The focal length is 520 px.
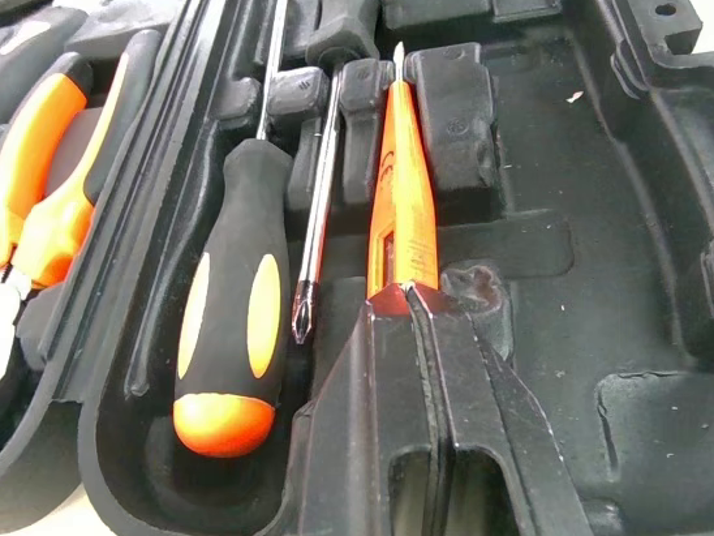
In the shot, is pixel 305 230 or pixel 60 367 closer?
pixel 60 367

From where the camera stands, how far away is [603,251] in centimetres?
12.4

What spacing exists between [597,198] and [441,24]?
0.263 ft

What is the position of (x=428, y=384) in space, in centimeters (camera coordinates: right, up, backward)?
(0.9, -1.5, -6.4)

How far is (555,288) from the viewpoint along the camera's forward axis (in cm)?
12.1

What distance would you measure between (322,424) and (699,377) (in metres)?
0.08

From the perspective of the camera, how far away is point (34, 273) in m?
0.14

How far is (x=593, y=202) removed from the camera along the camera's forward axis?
0.432 ft

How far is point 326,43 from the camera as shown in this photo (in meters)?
0.16

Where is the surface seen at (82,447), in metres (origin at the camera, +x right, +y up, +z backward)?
(-0.054, -0.036, -0.101)

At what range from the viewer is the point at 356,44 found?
16.1cm

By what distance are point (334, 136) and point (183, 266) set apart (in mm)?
55

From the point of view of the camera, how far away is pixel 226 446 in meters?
0.10

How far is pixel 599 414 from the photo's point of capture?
10.5 cm

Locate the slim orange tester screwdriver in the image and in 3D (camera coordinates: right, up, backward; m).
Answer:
[404,184], at (0.011, 0.020, -0.125)

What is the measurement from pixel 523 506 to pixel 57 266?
132mm

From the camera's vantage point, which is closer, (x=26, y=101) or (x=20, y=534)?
(x=20, y=534)
